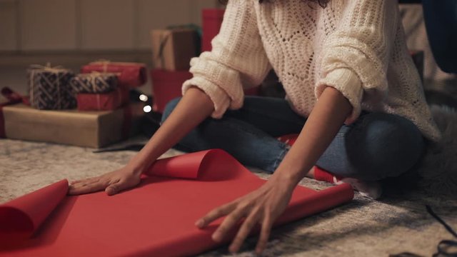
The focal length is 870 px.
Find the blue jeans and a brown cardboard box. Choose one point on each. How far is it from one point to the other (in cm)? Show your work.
Blue jeans: at (340, 158), depth ≈ 206.5 cm
Brown cardboard box: at (173, 48), depth ≈ 300.1 cm
Difference across the image ≈ 56.8 cm
Depth difference = 300.1 − 206.5 = 93.6 cm
Total distance = √(difference across the image² + depth difference²) = √(56.8² + 93.6²) = 109.5 cm
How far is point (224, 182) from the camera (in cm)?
199.4
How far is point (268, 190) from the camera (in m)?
1.735
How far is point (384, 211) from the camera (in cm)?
193.5
